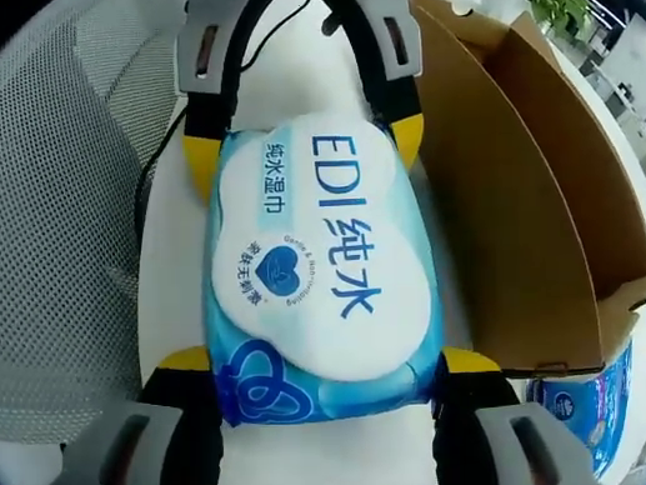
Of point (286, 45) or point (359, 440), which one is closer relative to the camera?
point (359, 440)

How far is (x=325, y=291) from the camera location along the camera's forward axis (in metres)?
0.08

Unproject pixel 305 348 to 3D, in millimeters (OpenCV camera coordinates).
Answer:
(-5, 29, 69)

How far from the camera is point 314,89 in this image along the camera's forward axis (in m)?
0.19

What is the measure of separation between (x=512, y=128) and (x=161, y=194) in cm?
20.3

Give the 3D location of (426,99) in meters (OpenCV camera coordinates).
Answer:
(0.074, -0.100, 0.157)

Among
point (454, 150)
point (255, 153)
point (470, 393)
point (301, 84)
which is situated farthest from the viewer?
point (301, 84)

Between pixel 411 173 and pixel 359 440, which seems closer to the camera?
pixel 359 440

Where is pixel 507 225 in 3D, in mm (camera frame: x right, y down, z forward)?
(89, -7, 104)

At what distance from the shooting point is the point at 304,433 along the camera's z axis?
0.369ft

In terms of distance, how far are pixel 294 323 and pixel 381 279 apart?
2.9 cm

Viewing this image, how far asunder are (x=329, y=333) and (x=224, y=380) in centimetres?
3.8

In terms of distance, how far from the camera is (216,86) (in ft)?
0.31

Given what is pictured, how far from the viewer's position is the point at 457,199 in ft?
0.47

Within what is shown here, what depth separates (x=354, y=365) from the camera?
0.07 metres

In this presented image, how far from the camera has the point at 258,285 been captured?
3.03 inches

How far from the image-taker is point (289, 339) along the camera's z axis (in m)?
0.07

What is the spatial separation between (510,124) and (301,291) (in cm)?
11.4

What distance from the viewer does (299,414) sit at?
7.1cm

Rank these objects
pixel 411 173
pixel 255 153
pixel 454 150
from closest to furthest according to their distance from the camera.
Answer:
pixel 255 153 → pixel 454 150 → pixel 411 173

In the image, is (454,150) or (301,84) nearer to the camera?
(454,150)

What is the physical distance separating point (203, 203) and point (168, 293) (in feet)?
0.19

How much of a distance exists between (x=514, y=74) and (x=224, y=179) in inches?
12.06
